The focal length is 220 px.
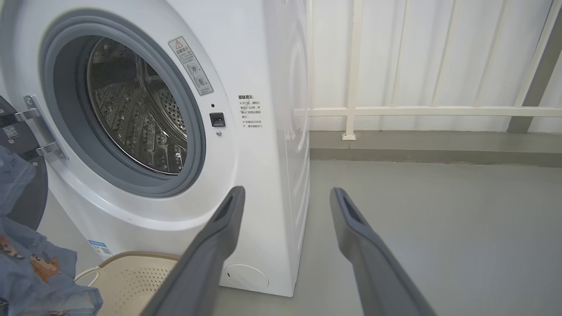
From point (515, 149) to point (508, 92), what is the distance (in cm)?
24.6

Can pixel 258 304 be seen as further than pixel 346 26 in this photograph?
No

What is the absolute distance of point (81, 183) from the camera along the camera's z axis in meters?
0.474

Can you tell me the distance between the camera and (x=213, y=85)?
12.04 inches

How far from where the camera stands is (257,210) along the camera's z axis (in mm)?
380

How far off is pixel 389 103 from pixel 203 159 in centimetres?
92.7

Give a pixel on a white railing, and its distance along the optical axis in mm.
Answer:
(351,110), 1023 mm

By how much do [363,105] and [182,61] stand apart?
90.7 centimetres

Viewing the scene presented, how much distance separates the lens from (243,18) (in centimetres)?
24.3

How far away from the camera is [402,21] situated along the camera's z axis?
2.764 feet

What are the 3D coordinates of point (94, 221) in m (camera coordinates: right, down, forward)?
(-0.459, 0.161, 0.507)

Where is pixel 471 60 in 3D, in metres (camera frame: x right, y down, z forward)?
(0.782, -0.394, 0.856)

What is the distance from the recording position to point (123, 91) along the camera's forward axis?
1.655 ft

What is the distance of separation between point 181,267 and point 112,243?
0.663 metres

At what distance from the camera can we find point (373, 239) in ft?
0.238

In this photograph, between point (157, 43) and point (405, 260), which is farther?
point (405, 260)

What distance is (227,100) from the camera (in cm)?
31.2

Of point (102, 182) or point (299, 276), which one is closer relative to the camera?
point (102, 182)
